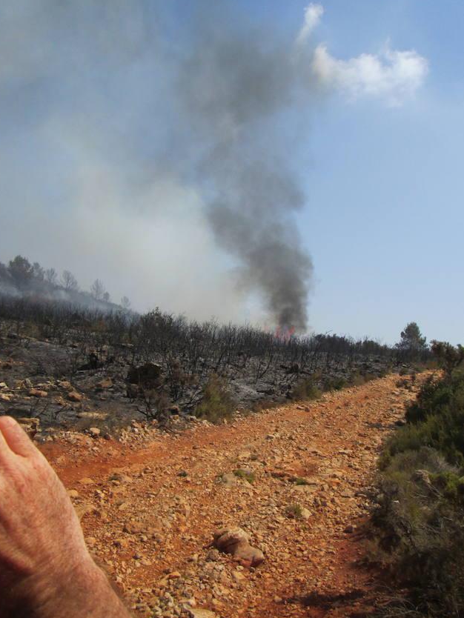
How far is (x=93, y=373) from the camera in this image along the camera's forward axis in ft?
38.3

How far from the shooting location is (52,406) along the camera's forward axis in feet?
27.5

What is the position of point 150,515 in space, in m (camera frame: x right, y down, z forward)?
(-0.92, 2.33, 4.89)

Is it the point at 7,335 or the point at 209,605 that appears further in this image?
the point at 7,335

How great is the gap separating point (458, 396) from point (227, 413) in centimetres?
503

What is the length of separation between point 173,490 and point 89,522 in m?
1.27

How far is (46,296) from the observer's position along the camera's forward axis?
5110 centimetres

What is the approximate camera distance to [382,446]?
27.3ft

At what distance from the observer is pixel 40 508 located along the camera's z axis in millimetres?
840

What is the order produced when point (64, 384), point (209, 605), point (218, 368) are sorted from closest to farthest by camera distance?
point (209, 605), point (64, 384), point (218, 368)

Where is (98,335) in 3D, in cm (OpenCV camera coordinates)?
(-538, 107, 1750)

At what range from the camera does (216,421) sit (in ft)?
31.5

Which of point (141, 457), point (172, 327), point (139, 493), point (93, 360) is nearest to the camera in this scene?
point (139, 493)

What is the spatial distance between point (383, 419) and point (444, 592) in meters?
8.46

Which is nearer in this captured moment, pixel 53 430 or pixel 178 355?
pixel 53 430

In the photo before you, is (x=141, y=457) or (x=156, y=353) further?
(x=156, y=353)

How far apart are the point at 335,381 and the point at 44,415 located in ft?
36.5

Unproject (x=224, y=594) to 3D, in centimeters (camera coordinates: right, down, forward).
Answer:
(-6, 232, 352)

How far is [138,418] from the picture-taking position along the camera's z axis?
28.5 ft

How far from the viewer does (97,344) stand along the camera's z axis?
47.6 feet

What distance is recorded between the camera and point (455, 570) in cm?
310

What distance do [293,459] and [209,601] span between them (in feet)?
13.5

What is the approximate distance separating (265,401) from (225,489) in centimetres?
621
